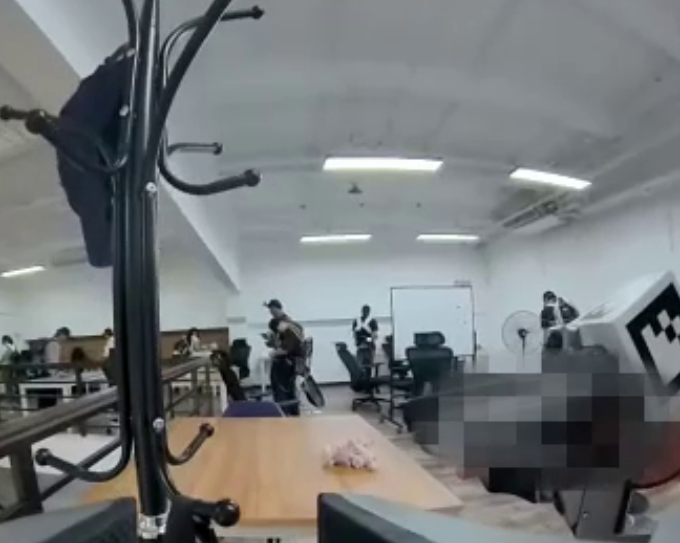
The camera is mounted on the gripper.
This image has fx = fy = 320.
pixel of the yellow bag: Not in this picture.
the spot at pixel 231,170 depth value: 4.14 metres.
